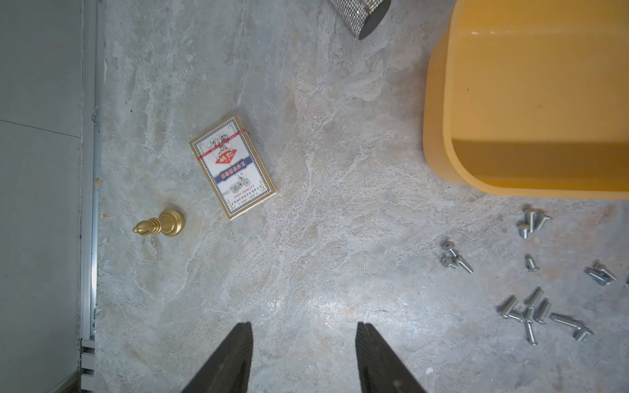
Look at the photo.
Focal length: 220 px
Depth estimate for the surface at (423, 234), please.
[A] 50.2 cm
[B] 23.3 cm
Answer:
[B]
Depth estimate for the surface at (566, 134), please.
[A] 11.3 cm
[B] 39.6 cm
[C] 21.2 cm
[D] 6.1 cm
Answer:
[C]
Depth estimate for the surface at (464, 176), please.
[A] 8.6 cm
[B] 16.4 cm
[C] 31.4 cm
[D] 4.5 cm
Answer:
[B]
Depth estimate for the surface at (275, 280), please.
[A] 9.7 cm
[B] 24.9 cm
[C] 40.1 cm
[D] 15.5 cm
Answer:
[B]
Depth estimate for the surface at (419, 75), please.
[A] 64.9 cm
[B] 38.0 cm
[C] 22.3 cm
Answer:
[C]
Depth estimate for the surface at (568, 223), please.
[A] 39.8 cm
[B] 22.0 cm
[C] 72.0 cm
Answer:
[B]
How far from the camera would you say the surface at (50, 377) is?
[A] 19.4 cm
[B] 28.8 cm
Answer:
[B]
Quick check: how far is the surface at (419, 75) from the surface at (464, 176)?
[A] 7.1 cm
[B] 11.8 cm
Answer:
[B]
